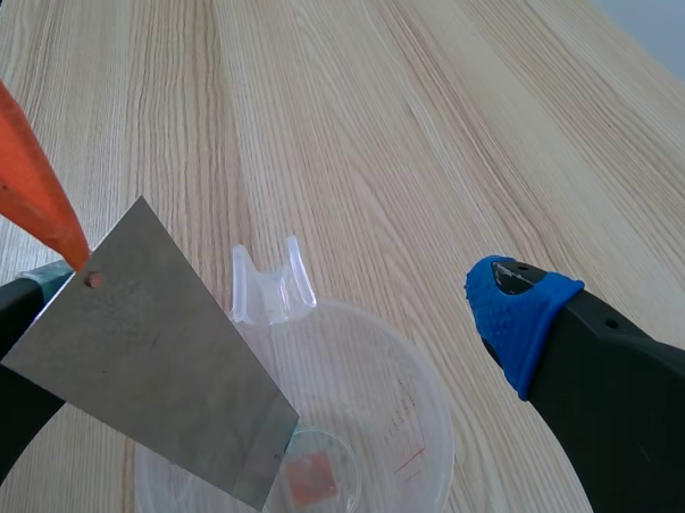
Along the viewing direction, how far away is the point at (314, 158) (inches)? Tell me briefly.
I'd say 12.7 inches.
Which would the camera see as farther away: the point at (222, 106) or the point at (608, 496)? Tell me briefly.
The point at (222, 106) is more distant.
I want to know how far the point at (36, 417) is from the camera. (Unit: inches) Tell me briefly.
3.4 inches from the camera.
